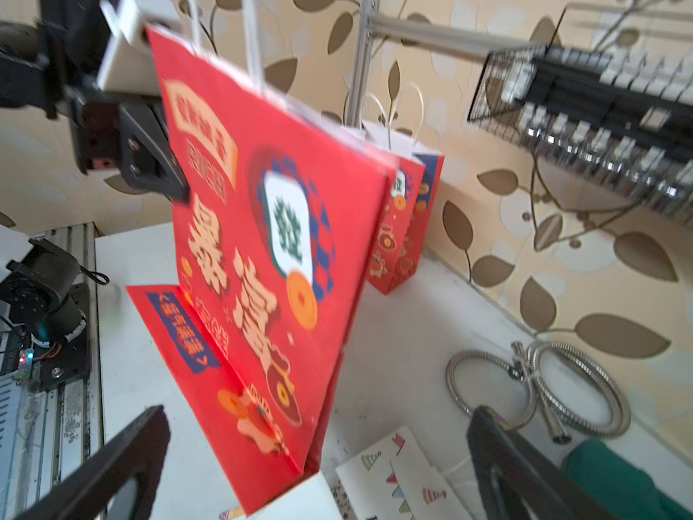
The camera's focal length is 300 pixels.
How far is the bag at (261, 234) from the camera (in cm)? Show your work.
True size ≈ 21.5 cm
Edges: (240, 502), (273, 90)
Size in pixels = √((273 − 240)² + (502 − 90)²) = 413 px
Depth = focal length × true size / size in pixels = 300 × 21.5 / 413 = 15.6 cm
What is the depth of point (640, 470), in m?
0.361
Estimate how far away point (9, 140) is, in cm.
57.3
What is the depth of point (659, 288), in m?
0.441
